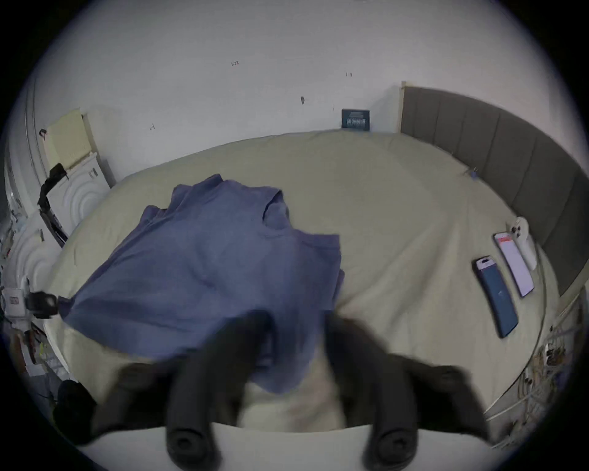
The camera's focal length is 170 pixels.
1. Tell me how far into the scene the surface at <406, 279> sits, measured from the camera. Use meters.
0.201 m
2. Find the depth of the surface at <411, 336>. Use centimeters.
14.9 cm
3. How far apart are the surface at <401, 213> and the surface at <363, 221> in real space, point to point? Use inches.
3.3 in
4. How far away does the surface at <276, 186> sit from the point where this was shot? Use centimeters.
39.3 cm
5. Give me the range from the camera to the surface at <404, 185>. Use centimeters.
35.1 cm
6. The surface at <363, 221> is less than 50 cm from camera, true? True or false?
true
